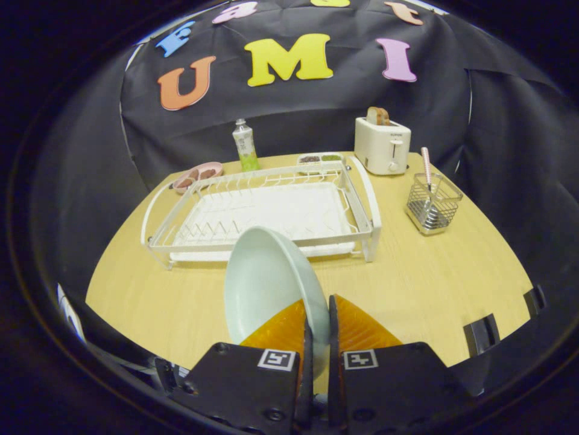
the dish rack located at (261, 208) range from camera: 48 cm
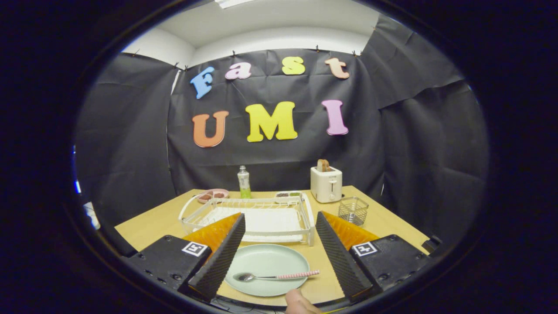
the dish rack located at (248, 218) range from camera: 49 cm
